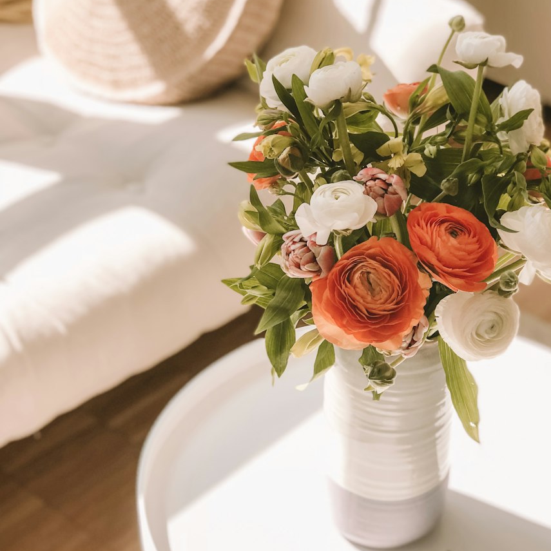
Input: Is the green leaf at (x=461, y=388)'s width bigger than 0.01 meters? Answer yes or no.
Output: Yes
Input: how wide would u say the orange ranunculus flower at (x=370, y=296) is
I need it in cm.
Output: 9.8 centimeters
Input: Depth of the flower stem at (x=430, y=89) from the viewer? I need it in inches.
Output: 49.9 inches
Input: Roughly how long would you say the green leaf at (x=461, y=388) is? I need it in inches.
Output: 4.0 inches
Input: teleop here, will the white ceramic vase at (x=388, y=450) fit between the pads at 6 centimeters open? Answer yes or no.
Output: No
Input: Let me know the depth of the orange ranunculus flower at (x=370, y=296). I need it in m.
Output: 1.153 meters
